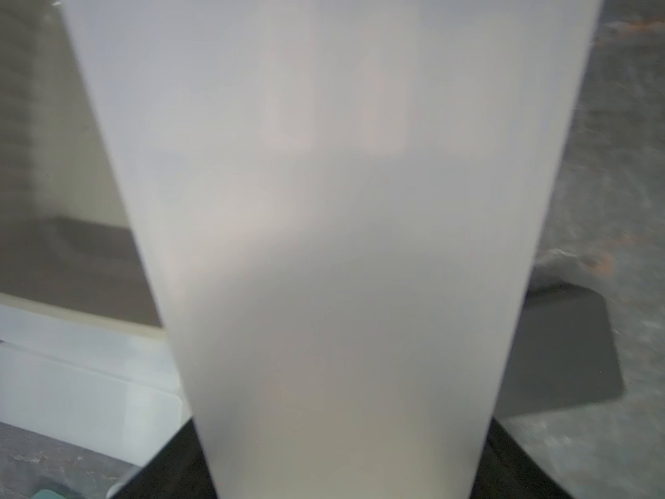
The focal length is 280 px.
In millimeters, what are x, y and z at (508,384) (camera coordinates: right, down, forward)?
(117, 83, 185)

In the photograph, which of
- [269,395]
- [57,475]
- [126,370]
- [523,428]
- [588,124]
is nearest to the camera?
[269,395]

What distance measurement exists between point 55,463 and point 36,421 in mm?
71

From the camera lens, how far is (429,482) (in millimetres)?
57

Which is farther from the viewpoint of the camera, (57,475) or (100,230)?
(57,475)

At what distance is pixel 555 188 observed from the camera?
0.627 feet

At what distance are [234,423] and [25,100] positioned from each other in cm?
33.9

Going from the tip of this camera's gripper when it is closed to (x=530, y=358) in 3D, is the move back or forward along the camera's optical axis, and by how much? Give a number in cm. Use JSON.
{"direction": "forward", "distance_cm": 8.5}

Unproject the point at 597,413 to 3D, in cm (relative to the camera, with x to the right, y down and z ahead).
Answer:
(19.3, 11.2, 20.2)

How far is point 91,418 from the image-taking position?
0.24 metres

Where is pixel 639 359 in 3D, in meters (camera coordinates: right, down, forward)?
(0.217, 0.073, 0.194)

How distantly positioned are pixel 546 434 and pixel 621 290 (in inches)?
4.40

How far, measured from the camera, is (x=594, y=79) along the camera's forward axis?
181mm

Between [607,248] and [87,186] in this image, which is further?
[87,186]

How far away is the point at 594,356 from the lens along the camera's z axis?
175 mm

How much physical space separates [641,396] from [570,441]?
0.06m

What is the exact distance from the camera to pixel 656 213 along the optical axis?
0.18 meters

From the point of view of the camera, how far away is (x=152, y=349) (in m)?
0.23

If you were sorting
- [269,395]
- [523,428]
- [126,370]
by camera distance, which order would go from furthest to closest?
[126,370] > [523,428] > [269,395]

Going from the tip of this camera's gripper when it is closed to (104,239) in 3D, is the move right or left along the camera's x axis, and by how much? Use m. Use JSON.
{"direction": "left", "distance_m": 0.199}

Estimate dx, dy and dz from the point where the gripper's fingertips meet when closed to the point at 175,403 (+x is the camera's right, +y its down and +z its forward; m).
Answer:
(-0.129, 0.067, 0.134)

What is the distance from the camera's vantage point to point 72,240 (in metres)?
0.25

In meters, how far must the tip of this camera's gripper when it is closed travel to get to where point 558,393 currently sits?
0.17

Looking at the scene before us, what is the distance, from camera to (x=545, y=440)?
20.9 centimetres

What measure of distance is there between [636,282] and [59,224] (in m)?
0.46

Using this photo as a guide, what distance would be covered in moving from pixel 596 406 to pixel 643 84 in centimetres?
21.0

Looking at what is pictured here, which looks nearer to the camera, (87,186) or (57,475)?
(87,186)
